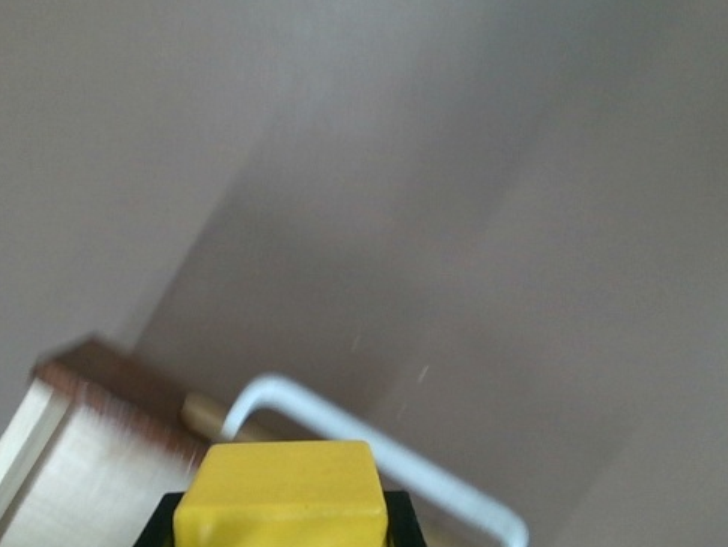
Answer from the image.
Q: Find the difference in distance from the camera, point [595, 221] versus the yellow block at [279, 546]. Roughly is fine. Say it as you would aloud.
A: twelve inches
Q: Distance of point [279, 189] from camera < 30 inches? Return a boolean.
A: true
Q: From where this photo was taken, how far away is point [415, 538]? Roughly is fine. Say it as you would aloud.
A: five inches
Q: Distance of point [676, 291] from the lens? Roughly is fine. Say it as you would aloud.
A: seventeen inches
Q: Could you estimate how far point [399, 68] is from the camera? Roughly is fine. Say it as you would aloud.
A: sixteen inches
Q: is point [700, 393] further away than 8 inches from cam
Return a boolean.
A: true
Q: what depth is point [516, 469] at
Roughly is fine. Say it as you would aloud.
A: seventeen inches
